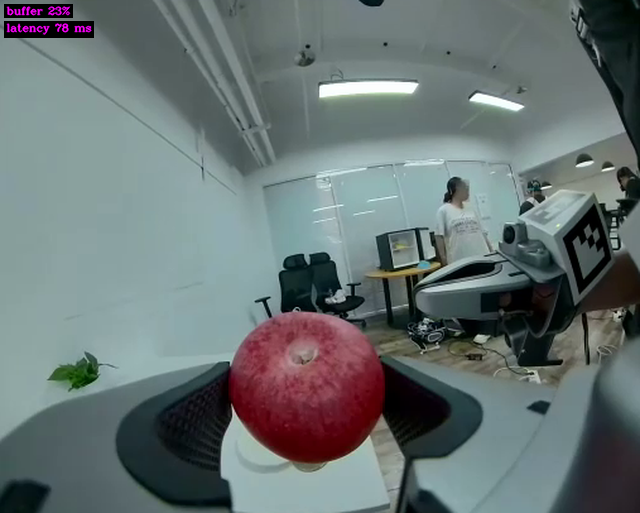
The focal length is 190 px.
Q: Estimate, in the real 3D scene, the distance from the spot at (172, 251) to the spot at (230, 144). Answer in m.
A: About 2.10m.
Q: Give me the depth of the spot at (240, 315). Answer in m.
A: About 1.80m.
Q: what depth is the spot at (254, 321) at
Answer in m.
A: About 2.12m.
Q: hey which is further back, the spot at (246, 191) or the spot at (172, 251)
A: The spot at (246, 191).
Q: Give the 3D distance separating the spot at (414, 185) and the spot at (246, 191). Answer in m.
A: About 2.68m.
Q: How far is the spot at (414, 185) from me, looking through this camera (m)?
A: About 2.93m.
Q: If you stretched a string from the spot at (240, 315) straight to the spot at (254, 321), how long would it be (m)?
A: About 0.37m.
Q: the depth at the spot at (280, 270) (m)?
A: About 2.83m.
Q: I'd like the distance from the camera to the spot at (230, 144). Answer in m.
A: About 2.34m.
